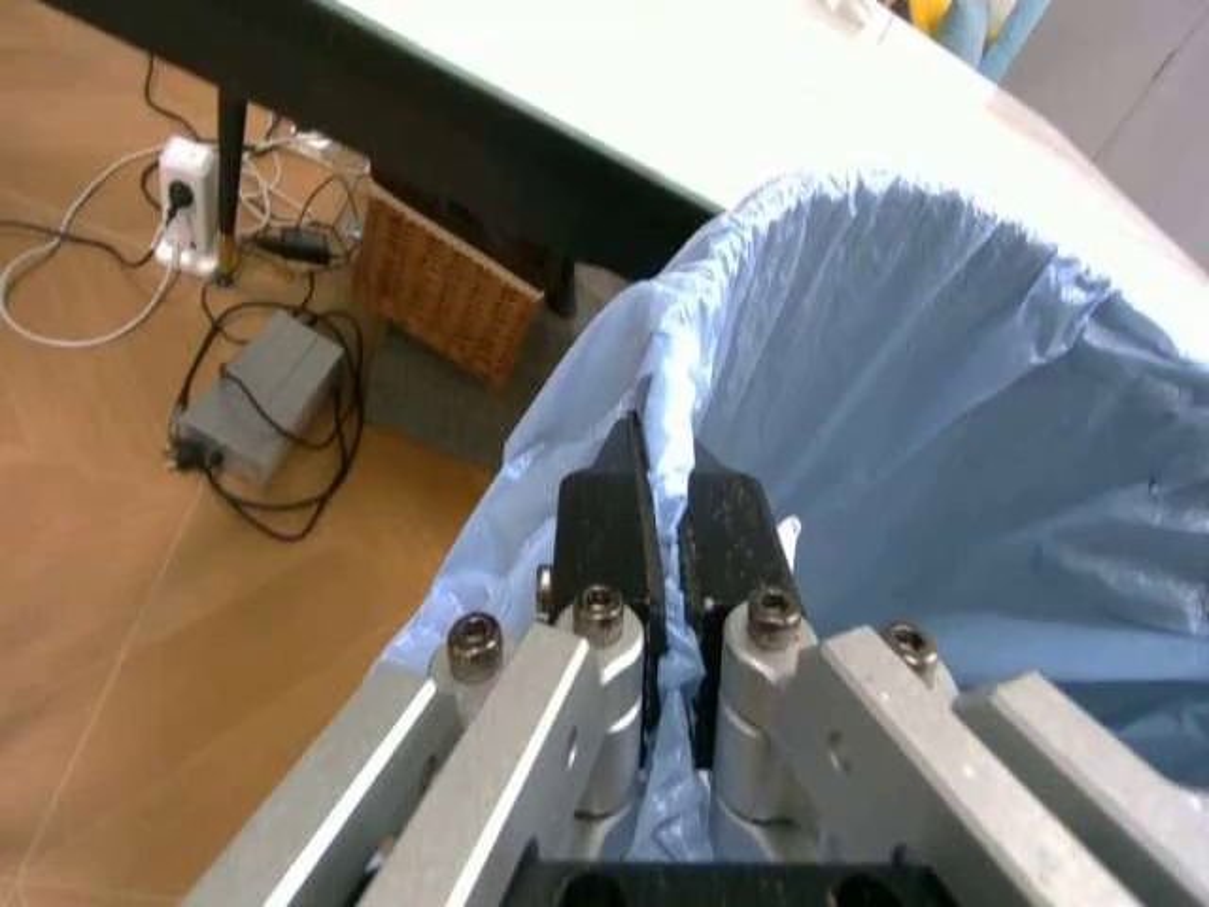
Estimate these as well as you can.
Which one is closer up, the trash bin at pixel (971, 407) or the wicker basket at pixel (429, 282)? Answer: The trash bin is in front.
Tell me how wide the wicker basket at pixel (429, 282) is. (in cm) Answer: About 17.2 centimetres, judging by the image.
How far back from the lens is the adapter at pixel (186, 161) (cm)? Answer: 102.9 centimetres or so.
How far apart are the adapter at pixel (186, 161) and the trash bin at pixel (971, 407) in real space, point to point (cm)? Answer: The distance is about 121.6 centimetres.
